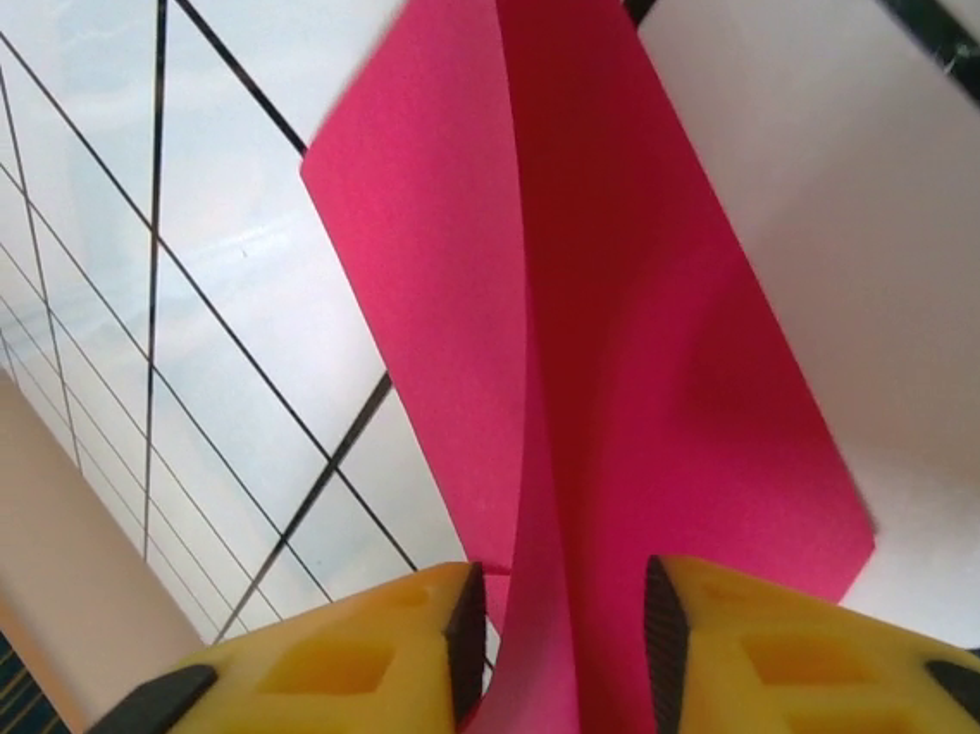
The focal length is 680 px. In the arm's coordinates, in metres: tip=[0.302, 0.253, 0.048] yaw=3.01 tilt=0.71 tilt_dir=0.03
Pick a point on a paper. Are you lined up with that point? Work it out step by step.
Paper: pixel (598, 381)
Where the gripper would land if it went straight down: (659, 496)
Offset right in the picture ≈ -0.012 m
Offset up in the picture ≈ 0.017 m
Picture right, in the arm's axes = (cos(yaw), sin(yaw)) = (cos(3.01), sin(3.01)) = (-0.991, 0.131)
Picture up, in the arm's axes = (-sin(yaw), cos(yaw)) = (-0.131, -0.991)
Move = offset right · picture right + offset up · picture up = -0.012 · (-0.991, 0.131) + 0.017 · (-0.131, -0.991) = (0.010, -0.018) m
New position = tip + move = (0.302, 0.253) + (0.010, -0.018) = (0.312, 0.235) m
Length of the move = √(0.010² + (-0.018)²) = 0.021 m
Lined up (within 0.02 m)? 0.021 ≥ 0.02, so no
